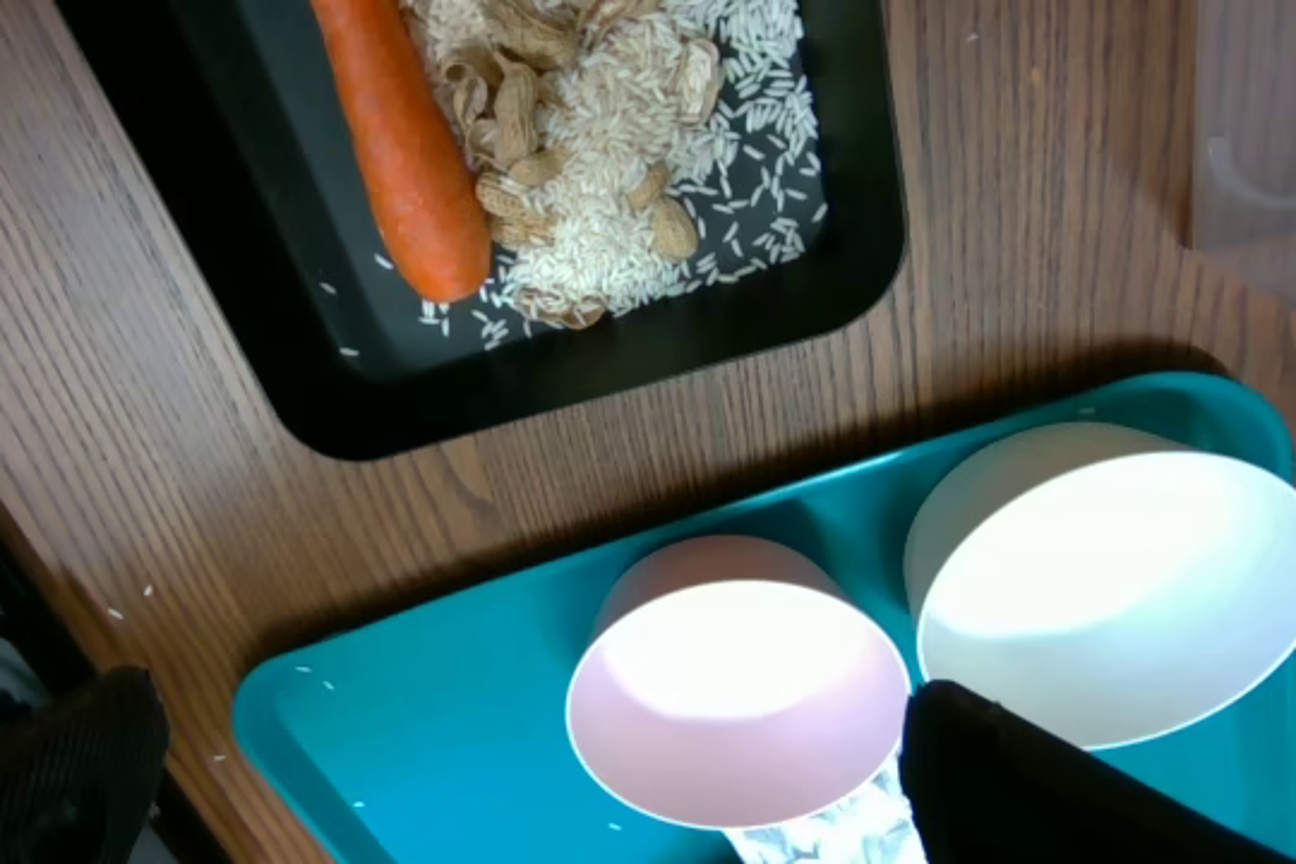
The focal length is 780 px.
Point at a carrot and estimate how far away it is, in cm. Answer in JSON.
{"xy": [418, 178], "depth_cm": 21.5}
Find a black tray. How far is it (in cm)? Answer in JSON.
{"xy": [210, 63], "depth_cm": 22.7}
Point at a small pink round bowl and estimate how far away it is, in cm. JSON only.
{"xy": [738, 694], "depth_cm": 32.4}
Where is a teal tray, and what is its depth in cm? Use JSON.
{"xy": [402, 718], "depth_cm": 34.9}
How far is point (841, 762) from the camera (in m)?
0.291
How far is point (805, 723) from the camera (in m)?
0.310
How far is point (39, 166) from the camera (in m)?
0.248
